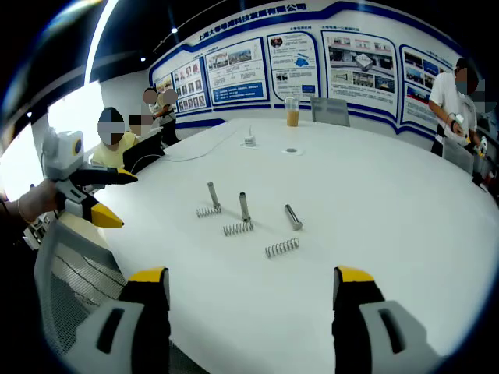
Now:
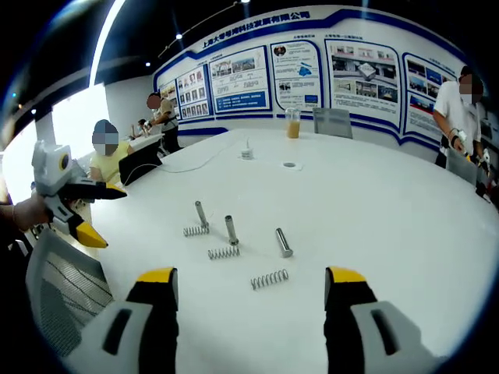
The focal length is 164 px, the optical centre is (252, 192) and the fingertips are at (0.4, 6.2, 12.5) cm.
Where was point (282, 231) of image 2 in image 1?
[291, 207]
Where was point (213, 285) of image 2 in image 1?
[229, 258]
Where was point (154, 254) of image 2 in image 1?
[167, 237]
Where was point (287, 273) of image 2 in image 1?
[298, 242]
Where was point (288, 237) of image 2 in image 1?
[296, 212]
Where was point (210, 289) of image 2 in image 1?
[227, 262]
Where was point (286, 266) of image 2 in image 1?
[297, 236]
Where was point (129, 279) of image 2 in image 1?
[142, 264]
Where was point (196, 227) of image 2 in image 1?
[208, 208]
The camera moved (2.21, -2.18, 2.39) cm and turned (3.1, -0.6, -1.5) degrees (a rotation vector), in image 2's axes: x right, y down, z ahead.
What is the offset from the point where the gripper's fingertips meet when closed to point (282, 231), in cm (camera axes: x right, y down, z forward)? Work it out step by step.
In image 1: (291, 207)
Lens distortion: small
Without the rotation = (291, 207) rotated by (-3.1, 0.6, 1.5) degrees = (293, 217)
Shift in y = 217 - 231 = -14 px
Pixels from centre = 217 - 192 = 25 px
Depth = (focal length * move down - pixels from centre * move ahead) / shift = (164 * (-2.18) - 25 * 2.39) / (-14) = (-357.52 - 59.75) / (-14) = -417.27 / (-14) = 29.8 cm
Right of the camera: about 5.7 cm
Down from the camera: about 7.2 cm
Offset = (right, down, depth) - fingertips = (5.7, 7.2, 29.8) - (0.4, 6.2, 12.5) = (5.3, 1.0, 17.3) cm
Would the fingertips close on that exact spot? no
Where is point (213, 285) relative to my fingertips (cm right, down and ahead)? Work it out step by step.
In image 1: (229, 258)
Lens distortion: too large to triangulate
Depth by eye: about 20.7 cm
Right of the camera: about -5.7 cm
Down from the camera: about 13.5 cm
Offset = (right, down, depth) - fingertips = (-5.7, 13.5, 20.7) - (0.4, 6.2, 12.5) = (-6.1, 7.3, 8.2) cm
Would the fingertips close on that exact spot? no
